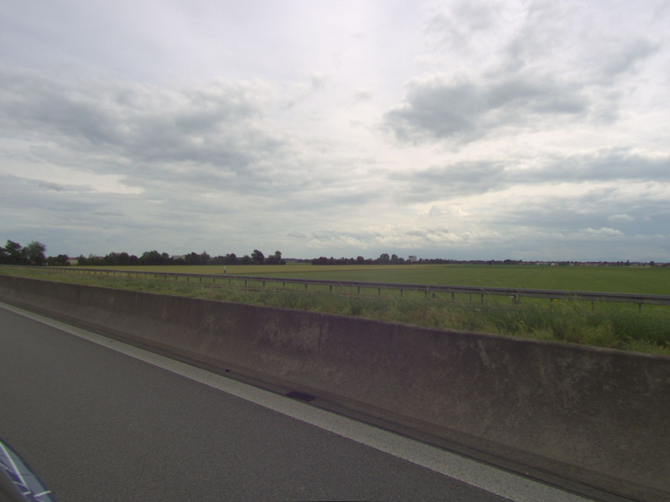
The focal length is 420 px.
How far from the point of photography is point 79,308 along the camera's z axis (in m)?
9.90

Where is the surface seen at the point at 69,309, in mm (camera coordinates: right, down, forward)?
(-6401, 1368, 10171)

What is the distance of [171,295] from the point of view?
26.7 feet

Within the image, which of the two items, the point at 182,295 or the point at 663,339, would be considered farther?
the point at 182,295

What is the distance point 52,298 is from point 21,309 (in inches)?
72.7

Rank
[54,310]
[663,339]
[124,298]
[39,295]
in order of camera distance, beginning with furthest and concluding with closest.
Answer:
[39,295] → [54,310] → [124,298] → [663,339]

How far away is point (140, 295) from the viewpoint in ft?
25.5

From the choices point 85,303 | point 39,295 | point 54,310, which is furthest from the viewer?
point 39,295

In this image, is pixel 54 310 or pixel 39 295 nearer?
pixel 54 310

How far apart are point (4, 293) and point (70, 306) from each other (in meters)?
7.60

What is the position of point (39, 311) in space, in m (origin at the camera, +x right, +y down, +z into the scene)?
(-8.19, 1.65, 11.67)

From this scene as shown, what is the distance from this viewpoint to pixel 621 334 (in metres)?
3.29

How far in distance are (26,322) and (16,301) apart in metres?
5.17

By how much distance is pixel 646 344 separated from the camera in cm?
314

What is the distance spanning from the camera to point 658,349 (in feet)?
9.57

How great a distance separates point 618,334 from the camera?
3323mm

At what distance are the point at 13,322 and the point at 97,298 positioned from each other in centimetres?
236

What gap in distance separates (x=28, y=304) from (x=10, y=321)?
9.89 feet

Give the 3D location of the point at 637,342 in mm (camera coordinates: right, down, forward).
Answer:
(2244, 661, 3075)

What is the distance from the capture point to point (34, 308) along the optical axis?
11.9 m

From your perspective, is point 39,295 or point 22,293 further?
point 22,293

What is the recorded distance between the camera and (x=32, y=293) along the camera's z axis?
13182 millimetres

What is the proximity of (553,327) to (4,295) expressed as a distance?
59.7 ft
